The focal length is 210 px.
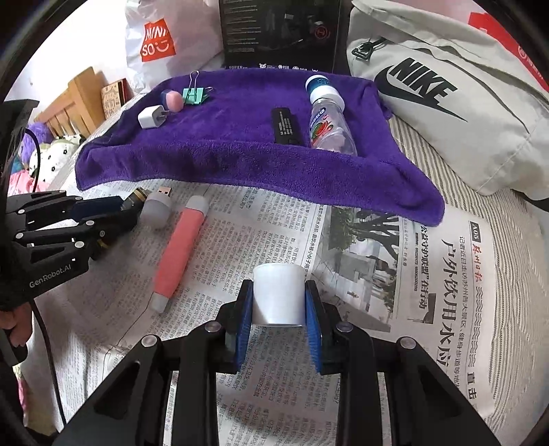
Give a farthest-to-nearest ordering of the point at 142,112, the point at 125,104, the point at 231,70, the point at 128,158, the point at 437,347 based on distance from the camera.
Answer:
the point at 125,104
the point at 231,70
the point at 142,112
the point at 128,158
the point at 437,347

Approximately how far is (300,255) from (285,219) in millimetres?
29

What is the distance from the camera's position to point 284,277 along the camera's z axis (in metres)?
0.104

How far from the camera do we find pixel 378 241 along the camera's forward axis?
0.462 ft

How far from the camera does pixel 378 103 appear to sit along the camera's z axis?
0.195m

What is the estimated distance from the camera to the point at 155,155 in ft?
0.507

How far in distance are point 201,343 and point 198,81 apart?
1.185ft

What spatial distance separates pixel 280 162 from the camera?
14.3 cm

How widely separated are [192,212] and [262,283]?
0.077 m

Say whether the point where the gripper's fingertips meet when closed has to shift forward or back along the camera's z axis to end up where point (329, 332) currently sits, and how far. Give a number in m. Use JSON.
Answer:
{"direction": "back", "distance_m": 0.055}

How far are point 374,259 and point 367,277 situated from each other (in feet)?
0.048

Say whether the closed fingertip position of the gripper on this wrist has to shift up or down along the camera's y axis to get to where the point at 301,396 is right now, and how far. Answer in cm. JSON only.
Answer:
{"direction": "down", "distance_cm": 5.2}

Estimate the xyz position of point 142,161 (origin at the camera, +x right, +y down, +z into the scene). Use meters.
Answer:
(-0.129, -0.068, 0.161)

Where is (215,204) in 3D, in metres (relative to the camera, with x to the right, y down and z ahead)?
(-0.050, -0.023, 0.161)

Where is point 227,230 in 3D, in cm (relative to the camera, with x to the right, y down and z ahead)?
(-3.7, -0.2, 14.9)

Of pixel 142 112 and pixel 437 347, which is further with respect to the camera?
pixel 142 112

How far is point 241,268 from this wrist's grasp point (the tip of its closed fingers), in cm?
3.0

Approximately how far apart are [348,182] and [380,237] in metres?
0.047

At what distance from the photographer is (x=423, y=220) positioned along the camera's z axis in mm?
143

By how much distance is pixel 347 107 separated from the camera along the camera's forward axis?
0.232 meters

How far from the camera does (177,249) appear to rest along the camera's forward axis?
12.8 centimetres

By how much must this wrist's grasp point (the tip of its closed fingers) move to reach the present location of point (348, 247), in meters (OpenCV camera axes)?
(0.047, -0.027, 0.011)

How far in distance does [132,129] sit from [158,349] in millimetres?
292

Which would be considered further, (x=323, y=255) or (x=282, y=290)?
(x=323, y=255)

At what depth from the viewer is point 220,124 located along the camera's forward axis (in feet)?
0.695

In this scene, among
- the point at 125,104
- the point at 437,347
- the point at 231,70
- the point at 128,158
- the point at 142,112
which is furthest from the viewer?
the point at 125,104

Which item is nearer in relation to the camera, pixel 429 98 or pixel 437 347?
pixel 437 347
